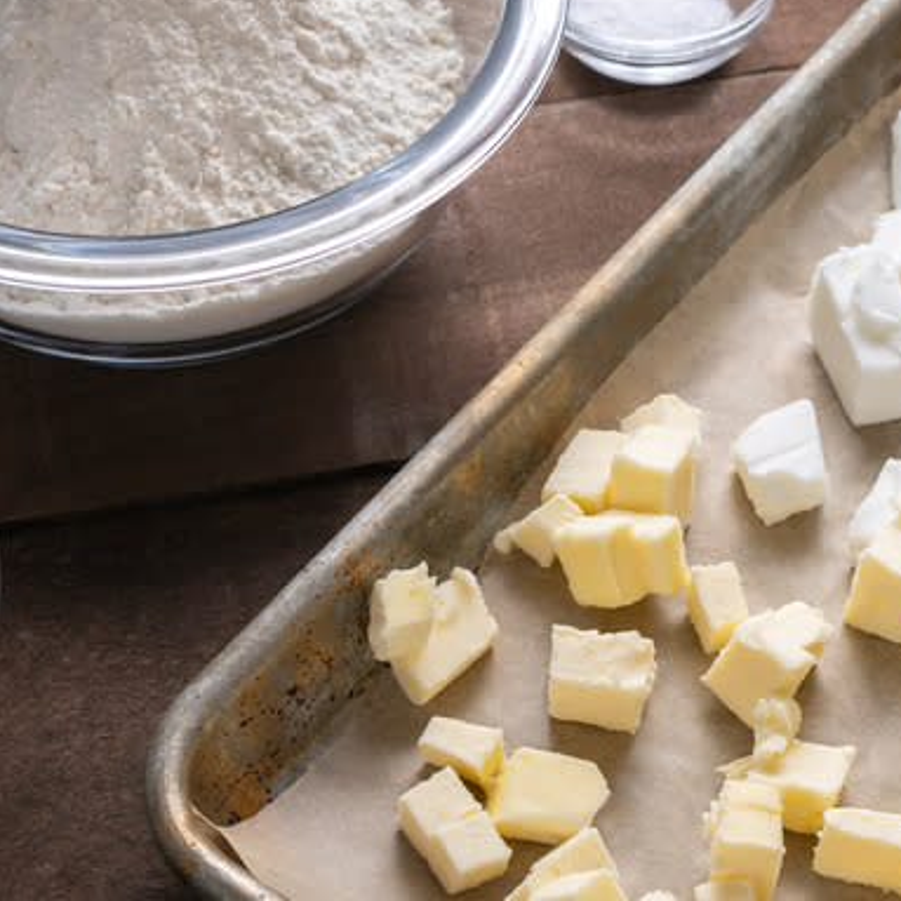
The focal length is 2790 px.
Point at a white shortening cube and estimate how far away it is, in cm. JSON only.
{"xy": [869, 337], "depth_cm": 47.2}
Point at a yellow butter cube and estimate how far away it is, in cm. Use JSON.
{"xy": [768, 657], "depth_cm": 43.4}
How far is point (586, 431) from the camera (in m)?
0.46
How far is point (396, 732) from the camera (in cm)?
44.0
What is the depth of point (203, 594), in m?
0.46
